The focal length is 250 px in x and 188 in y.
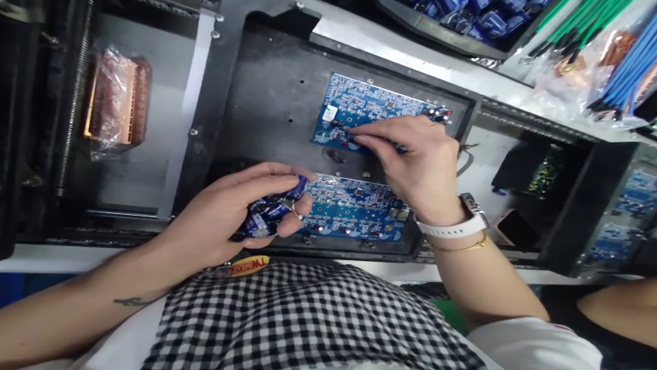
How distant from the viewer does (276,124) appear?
0.244 m

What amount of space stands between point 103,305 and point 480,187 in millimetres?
618

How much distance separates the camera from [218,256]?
174 millimetres

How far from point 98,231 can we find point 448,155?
360mm

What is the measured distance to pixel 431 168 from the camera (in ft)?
0.735

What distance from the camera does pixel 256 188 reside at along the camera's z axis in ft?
0.557

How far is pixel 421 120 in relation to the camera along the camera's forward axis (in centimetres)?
24.9

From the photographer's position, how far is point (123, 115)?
0.256m

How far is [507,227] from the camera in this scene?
23.76 inches

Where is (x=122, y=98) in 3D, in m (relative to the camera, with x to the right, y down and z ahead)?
(-0.230, -0.128, 0.252)

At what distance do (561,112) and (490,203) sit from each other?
0.846 ft

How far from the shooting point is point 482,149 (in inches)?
20.69

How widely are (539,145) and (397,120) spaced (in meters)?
0.421

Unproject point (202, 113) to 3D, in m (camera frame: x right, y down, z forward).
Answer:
(-0.096, -0.073, 0.179)

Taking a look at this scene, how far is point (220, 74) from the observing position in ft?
0.586

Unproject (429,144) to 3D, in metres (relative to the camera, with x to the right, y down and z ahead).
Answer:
(0.082, -0.044, 0.215)

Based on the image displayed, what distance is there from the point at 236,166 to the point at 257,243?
0.357 feet

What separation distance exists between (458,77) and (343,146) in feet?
0.591
